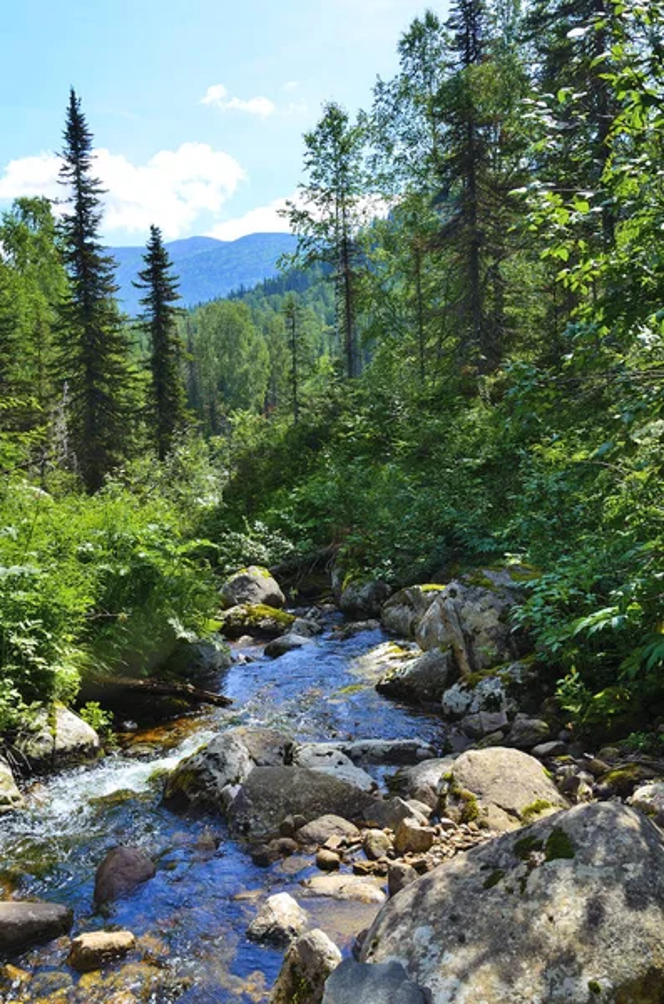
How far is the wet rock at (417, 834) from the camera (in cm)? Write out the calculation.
Endpoints: (394, 836), (435, 836)
Physical span ≈ 31.8 cm
Apparent span = 435 - 394 = 41 px
Focal length ≈ 680 px
Distance from the camera = focal length · physical span / apparent span = 680 · 31.8 / 41 = 527.4 cm
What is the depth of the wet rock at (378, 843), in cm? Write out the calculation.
Endpoints: (376, 830), (376, 861)
Physical span ≈ 24.4 cm
Apparent span = 861 - 830 = 31 px
Distance from the camera = focal length · physical span / apparent span = 680 · 24.4 / 31 = 535.2 cm
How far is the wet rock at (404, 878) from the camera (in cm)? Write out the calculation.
Endpoints: (395, 862), (395, 894)
Physical span ≈ 22.2 cm
Apparent span = 894 - 862 = 32 px
Distance from the camera = focal length · physical span / apparent span = 680 · 22.2 / 32 = 471.8 cm
